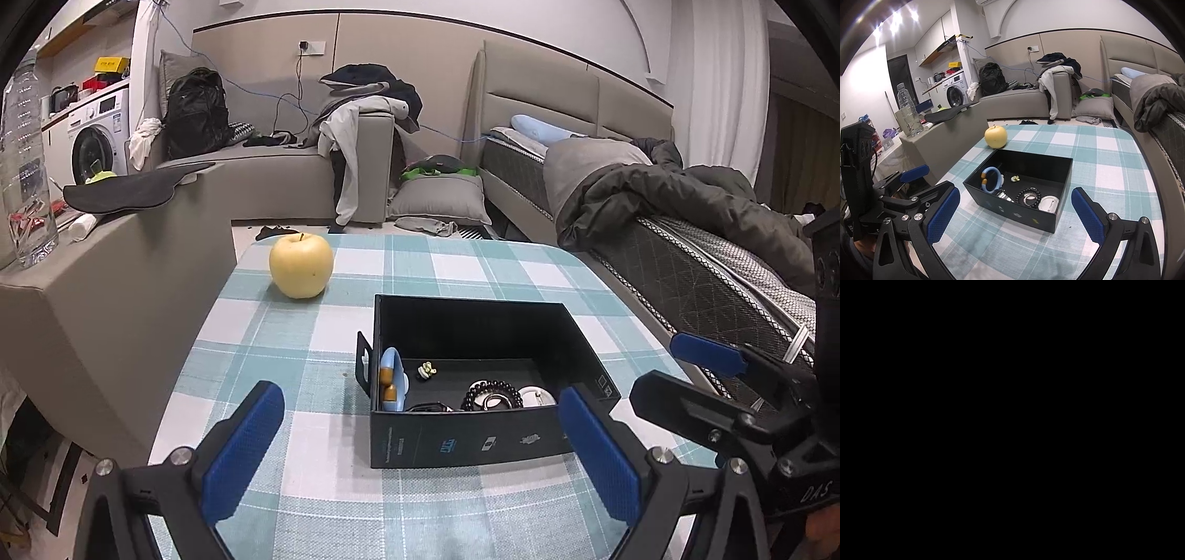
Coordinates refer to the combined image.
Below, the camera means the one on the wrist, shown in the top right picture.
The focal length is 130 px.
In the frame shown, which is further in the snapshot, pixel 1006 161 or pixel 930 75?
pixel 930 75

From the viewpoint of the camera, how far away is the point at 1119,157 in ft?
0.940

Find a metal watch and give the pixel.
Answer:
(1004,195)

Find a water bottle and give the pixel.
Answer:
[908,112]

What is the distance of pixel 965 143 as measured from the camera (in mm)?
520

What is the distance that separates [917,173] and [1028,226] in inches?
8.40

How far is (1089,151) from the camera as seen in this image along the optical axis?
1.113ft

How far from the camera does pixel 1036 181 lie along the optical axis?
0.955ft

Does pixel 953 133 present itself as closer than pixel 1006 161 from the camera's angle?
No

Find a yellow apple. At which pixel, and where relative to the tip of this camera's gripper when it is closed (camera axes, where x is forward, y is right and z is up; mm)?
(996, 136), offset (281, -66, 76)

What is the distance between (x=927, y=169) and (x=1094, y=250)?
0.311 meters

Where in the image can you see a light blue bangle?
(991, 179)

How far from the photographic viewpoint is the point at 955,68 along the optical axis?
1821 mm

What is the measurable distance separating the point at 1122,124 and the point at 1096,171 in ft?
3.872

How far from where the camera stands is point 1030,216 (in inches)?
7.07

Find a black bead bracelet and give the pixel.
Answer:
(1028, 197)

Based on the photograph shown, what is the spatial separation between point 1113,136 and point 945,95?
267.8cm

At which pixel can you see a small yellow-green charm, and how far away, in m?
(1015,178), 0.304 m

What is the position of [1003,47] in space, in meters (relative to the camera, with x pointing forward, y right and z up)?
(1.677, -0.210, 1.659)

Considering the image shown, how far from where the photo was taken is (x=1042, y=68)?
126.7cm

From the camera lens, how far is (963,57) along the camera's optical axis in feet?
5.106

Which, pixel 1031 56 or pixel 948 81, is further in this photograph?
pixel 948 81

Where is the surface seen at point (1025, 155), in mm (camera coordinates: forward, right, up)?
(274, 18, -13)
